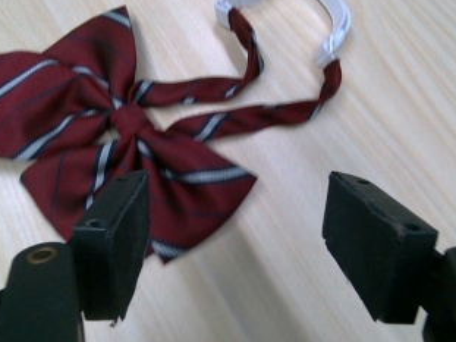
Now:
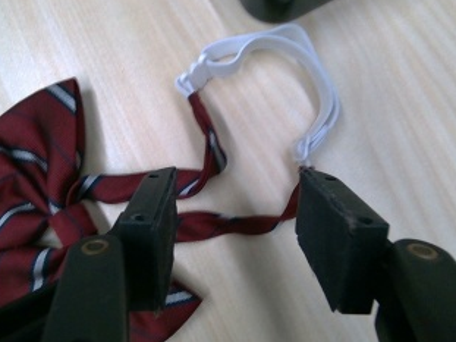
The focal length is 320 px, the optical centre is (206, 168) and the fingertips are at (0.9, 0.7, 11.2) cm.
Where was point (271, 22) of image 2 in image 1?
out of view
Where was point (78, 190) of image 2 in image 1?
[136, 91]
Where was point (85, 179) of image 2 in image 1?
[141, 84]
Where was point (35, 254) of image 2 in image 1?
[99, 149]
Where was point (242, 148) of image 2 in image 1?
[273, 59]
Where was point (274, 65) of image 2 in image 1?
out of view
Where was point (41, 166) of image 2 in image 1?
[98, 77]
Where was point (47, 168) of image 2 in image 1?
[105, 77]
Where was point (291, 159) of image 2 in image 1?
[314, 65]
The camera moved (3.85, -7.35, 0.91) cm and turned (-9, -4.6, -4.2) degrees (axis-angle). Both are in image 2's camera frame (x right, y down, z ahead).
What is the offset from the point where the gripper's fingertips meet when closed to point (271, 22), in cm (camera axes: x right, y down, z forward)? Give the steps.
In image 1: out of view, so can't triangulate
Depth by eye ≈ 15.4 cm
Right of the camera = (x - centre x) · depth / focal length = (271 - 206) · 15.4 / 320 = 3.1 cm
Down from the camera = (y - centre y) · depth / focal length = (22 - 168) · 15.4 / 320 = -7.0 cm
From the fingertips = (right, down, depth) - fingertips = (3.1, -7.0, 15.4) - (0.9, 0.7, 11.2) = (2.2, -7.7, 4.2) cm
If I closed now, would that point be between the fingertips? no
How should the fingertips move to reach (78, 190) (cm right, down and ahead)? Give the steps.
In image 1: (136, 91)
Lens distortion: small
With the camera's turn undone = (136, 91) rotated by (9, 4.6, 4.2) degrees = (167, 32)
Parallax in y = 32 - 190 = -158 px
Pixels from centre = 32 - 168 = -136 px
Depth = (focal length · move down - pixels from centre · move ahead) / parallax = (320 · (-7.35) - (-136) · 0.91) / (-158) = (-2352 - (-123.76)) / (-158) = -2228.24 / (-158) = 14.1 cm
Right of the camera = (x - centre x) · depth / focal length = (78 - 206) · 14.1 / 320 = -5.6 cm
Down from the camera = (y - centre y) · depth / focal length = (190 - 168) · 14.1 / 320 = 1.0 cm
From the fingertips = (right, down, depth) - fingertips = (-5.6, 1.0, 14.1) - (0.9, 0.7, 11.2) = (-6.5, 0.3, 2.9) cm
If I closed now, would that point be between the fingertips? no
